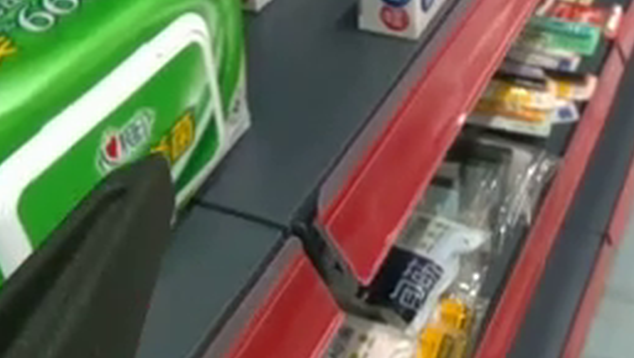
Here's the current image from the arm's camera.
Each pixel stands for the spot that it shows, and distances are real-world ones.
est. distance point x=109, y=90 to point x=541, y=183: 72 cm
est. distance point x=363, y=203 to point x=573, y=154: 69 cm
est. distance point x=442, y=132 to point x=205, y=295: 16 cm
